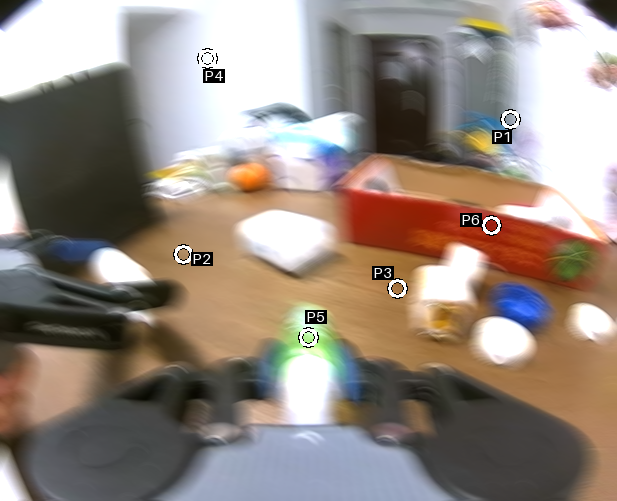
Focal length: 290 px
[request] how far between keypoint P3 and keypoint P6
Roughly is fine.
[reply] Close to 5 inches.
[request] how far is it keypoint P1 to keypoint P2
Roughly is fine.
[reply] Around 116 inches, point to point.
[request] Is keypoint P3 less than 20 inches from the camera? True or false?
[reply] true
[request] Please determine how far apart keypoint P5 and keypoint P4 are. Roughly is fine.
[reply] Roughly 140 inches.
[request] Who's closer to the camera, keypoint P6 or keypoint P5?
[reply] That's keypoint P5.
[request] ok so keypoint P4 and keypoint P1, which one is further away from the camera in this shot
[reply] Farther: keypoint P4
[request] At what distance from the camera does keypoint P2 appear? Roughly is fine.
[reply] That's 14 inches.
